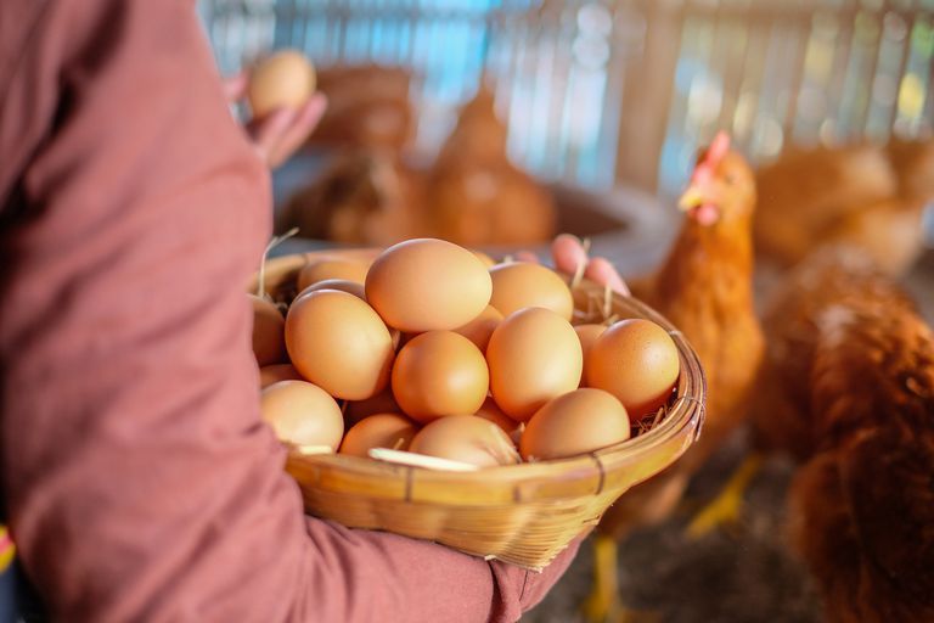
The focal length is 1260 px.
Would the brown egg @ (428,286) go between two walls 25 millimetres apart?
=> nope
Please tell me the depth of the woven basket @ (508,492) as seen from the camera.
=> 50.9 centimetres
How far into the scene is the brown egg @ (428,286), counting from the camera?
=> 60.4 centimetres
